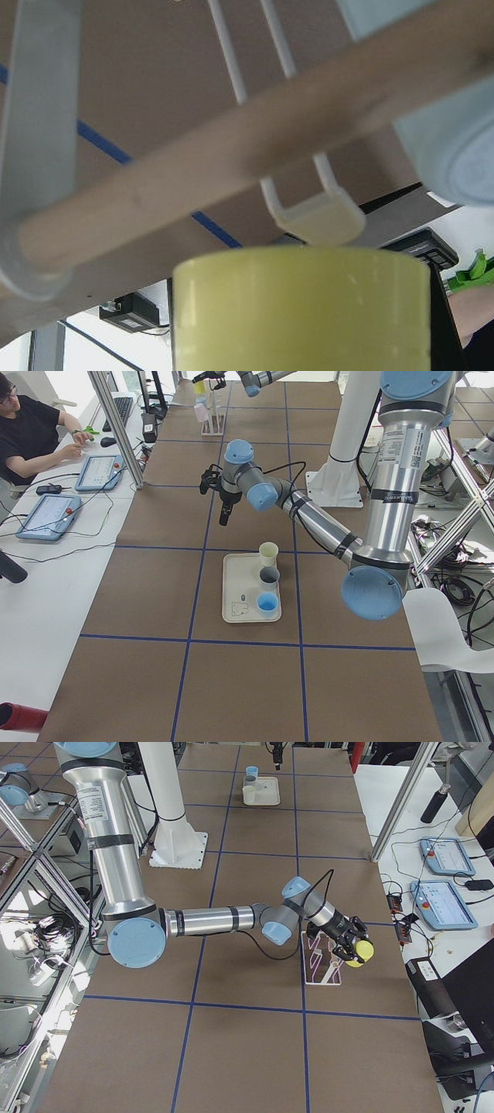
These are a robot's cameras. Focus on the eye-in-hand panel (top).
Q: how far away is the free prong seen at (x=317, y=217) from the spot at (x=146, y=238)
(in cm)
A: Close to 32.9 centimetres.
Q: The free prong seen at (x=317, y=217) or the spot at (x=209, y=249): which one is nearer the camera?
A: Looks like the free prong seen at (x=317, y=217).
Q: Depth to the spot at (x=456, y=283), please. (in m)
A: 0.893 metres.
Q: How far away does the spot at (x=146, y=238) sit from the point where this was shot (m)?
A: Roughly 0.445 metres from the viewpoint.
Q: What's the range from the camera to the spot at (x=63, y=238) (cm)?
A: About 9.7 centimetres.
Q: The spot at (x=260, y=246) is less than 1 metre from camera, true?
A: yep
